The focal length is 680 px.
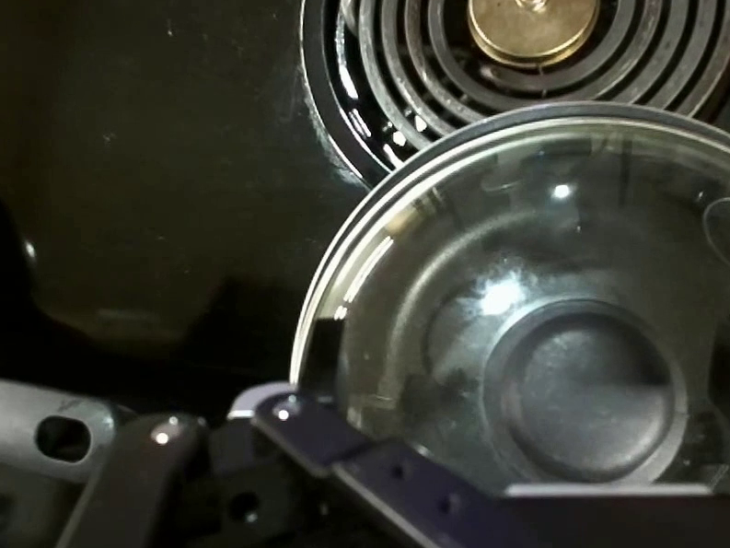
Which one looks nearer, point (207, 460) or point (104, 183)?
point (207, 460)

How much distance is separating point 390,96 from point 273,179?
75mm

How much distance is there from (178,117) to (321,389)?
285 millimetres

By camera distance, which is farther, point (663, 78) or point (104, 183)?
point (104, 183)

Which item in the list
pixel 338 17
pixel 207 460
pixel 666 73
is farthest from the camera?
pixel 338 17

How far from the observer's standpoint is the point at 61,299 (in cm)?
38.0

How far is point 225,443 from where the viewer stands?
11.5 cm

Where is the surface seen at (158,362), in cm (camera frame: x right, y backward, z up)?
(-10.8, -36.2, -4.7)

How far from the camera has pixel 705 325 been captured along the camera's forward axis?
206 mm

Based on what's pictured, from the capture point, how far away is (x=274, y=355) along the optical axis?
347mm

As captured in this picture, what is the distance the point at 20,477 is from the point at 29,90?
216 millimetres

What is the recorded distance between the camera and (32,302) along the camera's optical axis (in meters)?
0.384

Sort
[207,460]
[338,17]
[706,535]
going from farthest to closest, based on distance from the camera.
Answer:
[338,17], [207,460], [706,535]

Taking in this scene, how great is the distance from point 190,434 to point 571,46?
10.91 inches

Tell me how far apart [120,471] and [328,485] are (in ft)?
0.100

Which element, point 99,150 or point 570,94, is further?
point 99,150

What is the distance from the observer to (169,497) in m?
0.095

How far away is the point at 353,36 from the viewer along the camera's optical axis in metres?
0.348

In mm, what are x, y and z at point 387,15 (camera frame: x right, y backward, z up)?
(11, -340, 130)

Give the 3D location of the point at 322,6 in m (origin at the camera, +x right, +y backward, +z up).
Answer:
(-0.022, -0.356, 0.139)

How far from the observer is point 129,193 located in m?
0.377

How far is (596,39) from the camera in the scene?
12.40 inches

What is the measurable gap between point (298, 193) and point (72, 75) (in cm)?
15.4
